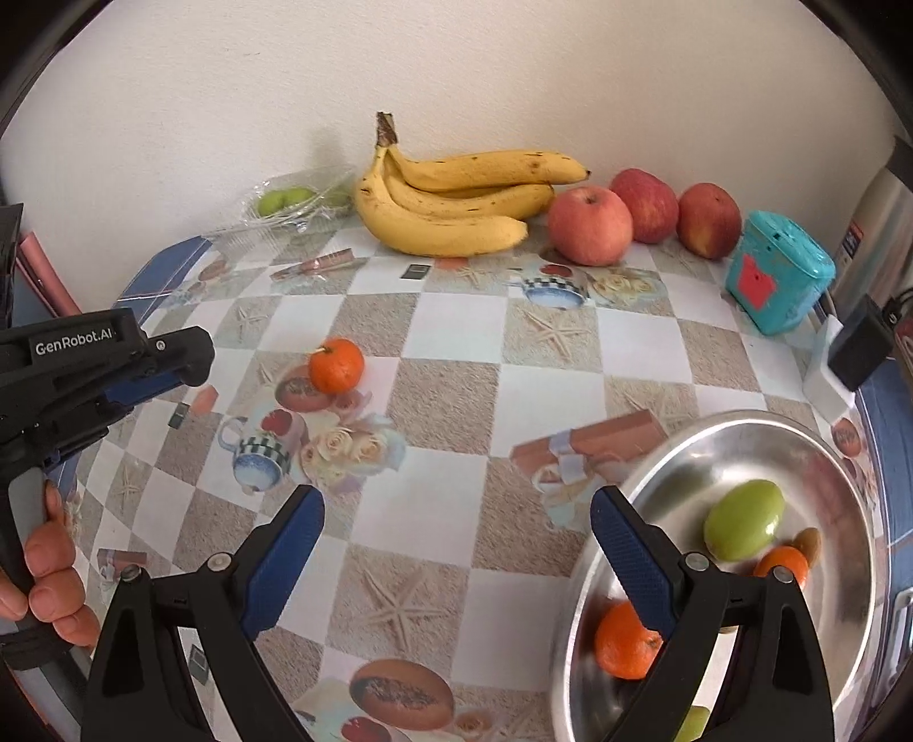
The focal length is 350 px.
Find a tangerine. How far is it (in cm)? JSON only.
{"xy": [335, 365], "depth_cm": 20.0}
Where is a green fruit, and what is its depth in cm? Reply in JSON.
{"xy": [742, 526], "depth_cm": 11.4}
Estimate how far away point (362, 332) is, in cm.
24.6
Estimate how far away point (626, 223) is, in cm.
22.5
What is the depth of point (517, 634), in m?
0.13
